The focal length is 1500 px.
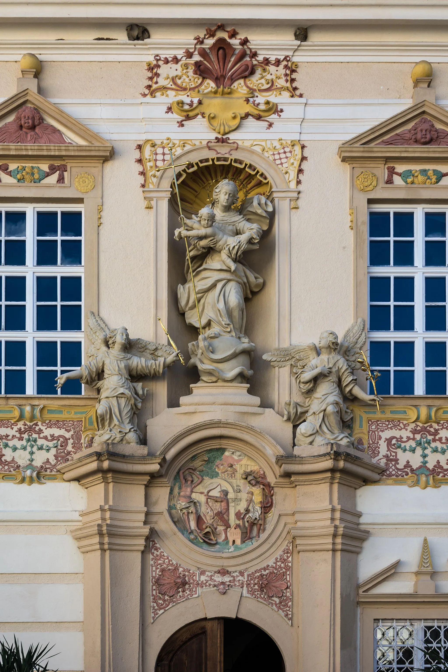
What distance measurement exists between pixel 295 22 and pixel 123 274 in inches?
124

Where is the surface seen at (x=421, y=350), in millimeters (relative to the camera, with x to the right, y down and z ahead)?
(1965, 140, 14898)

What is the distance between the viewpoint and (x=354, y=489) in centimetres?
1417

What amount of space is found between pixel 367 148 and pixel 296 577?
4.31 metres

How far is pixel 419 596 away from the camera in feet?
45.5

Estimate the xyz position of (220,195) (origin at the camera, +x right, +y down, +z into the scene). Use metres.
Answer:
(-0.04, -1.39, 14.88)

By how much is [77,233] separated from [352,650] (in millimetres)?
4888

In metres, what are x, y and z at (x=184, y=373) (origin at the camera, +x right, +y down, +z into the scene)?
(-0.39, 0.37, 14.83)

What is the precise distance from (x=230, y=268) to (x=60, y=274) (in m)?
1.72

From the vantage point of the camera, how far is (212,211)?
14.7 m

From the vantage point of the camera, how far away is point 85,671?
1359 centimetres

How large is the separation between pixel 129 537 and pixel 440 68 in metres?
5.76

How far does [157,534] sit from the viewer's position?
14.0 metres

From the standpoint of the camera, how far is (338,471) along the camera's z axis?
45.3ft

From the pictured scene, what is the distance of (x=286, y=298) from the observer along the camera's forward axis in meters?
14.7

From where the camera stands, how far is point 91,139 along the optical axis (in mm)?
14945

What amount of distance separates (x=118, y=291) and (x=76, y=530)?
2.39 metres

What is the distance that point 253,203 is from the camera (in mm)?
14836
